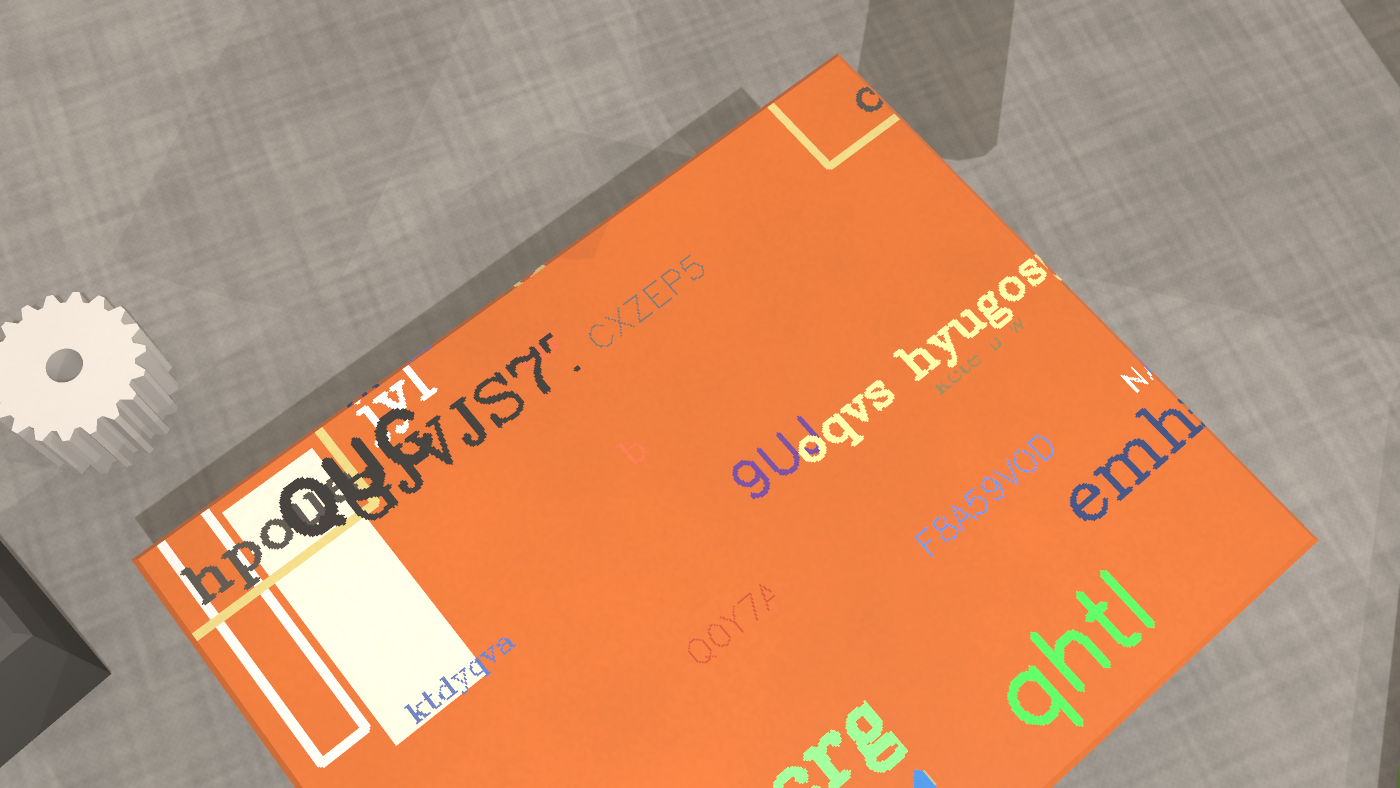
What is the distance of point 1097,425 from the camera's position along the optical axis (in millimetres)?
194

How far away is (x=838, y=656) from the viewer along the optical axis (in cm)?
18.3

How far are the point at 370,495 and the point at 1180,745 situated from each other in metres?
0.125

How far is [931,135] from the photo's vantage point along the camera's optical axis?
0.254 metres

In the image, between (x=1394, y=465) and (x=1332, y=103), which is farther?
(x=1332, y=103)

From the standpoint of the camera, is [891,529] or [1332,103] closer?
[891,529]

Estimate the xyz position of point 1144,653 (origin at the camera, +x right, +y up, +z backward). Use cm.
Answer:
(5.6, -3.2, -18.4)

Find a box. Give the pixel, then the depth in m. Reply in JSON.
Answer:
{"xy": [737, 505], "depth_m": 0.189}

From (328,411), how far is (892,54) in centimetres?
11.5

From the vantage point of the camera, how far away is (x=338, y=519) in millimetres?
187

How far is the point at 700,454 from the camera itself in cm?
19.1

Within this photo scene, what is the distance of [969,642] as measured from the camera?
0.184 m

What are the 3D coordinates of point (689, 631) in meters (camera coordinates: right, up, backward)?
(-0.001, -0.030, -0.183)

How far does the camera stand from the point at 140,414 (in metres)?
0.222

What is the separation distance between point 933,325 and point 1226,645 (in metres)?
0.073

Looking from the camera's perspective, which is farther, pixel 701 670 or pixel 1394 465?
pixel 1394 465

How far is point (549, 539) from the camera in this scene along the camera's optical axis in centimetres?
18.7
